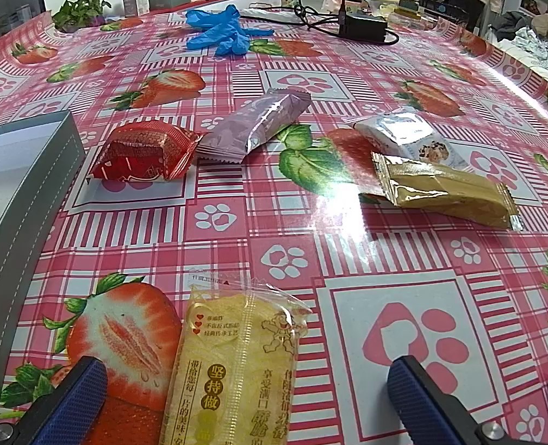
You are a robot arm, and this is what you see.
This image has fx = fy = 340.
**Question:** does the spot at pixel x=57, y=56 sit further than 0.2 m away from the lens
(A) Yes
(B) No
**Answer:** (A)

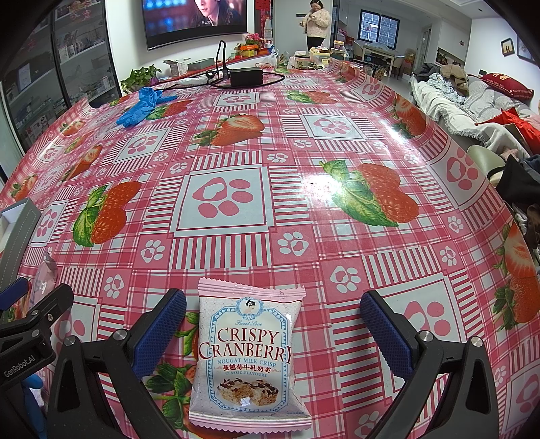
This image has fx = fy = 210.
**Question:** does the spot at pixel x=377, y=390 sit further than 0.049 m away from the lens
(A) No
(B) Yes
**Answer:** (B)

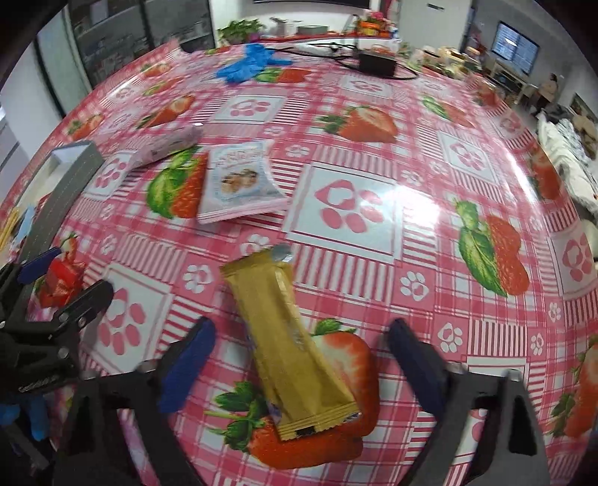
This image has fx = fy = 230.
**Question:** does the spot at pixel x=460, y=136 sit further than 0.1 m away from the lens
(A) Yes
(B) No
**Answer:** (A)

